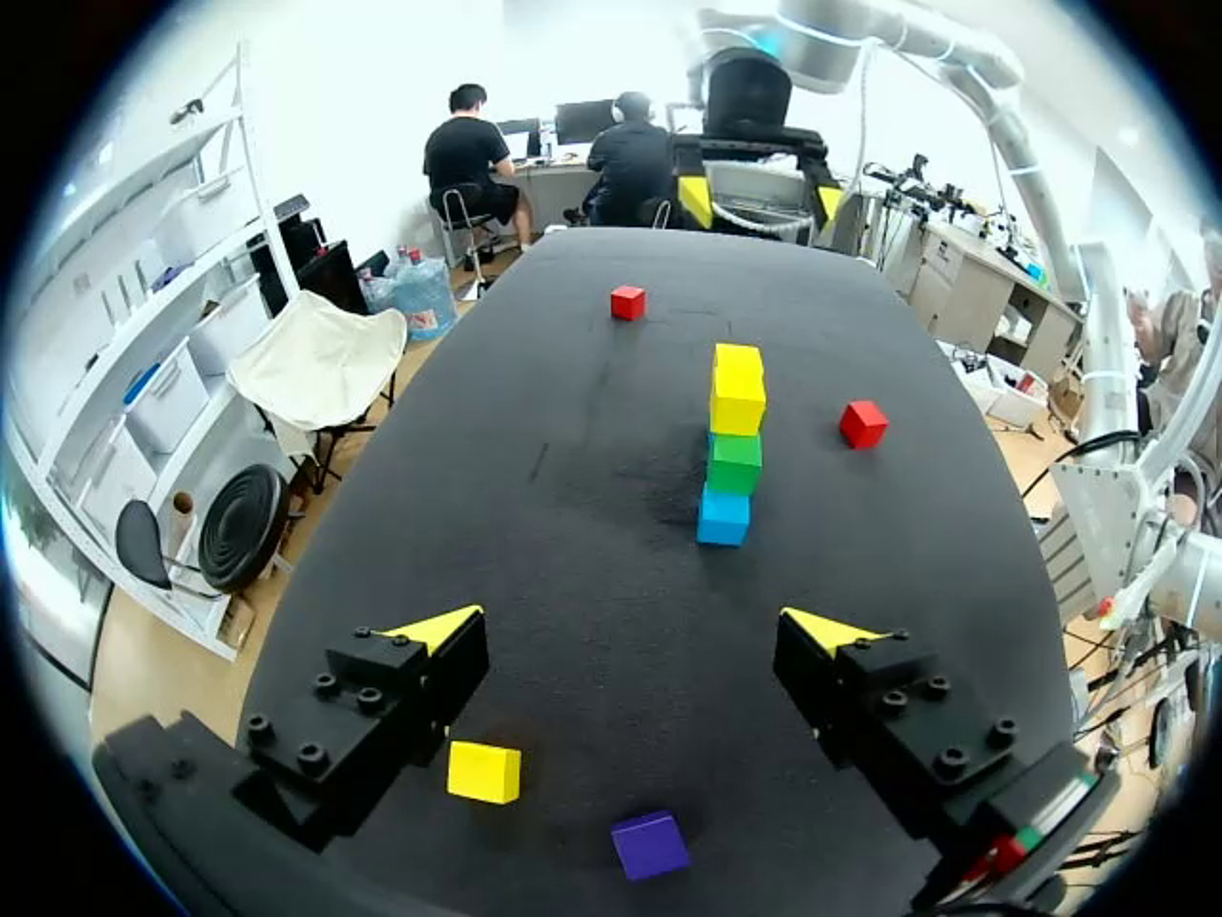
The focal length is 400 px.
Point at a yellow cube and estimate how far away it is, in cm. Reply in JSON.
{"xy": [485, 772], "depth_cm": 14.7}
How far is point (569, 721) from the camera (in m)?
0.193
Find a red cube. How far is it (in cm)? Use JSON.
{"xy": [863, 425], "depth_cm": 30.1}
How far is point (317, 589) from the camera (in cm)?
23.5
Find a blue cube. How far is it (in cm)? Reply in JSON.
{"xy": [722, 511], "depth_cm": 24.8}
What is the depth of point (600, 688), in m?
0.206
